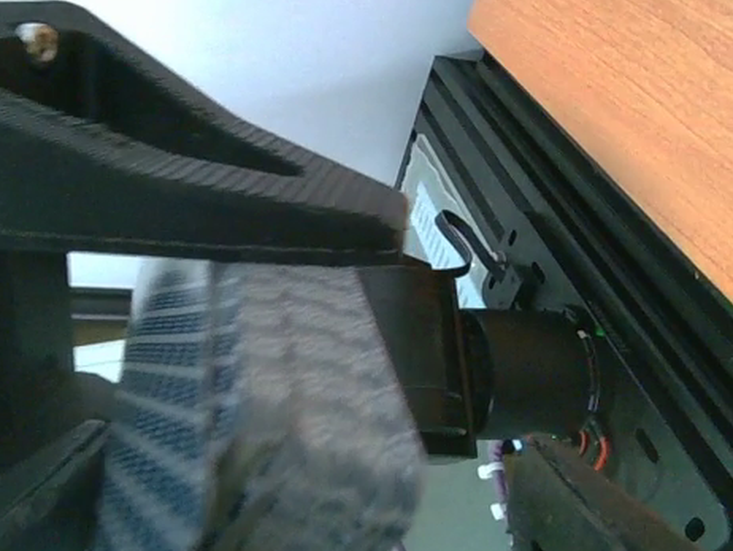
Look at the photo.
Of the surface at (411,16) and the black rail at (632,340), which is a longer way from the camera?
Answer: the surface at (411,16)
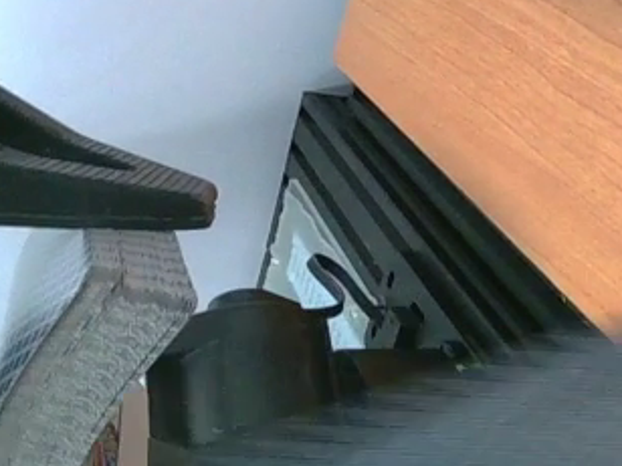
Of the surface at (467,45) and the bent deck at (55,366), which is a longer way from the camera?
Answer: the surface at (467,45)
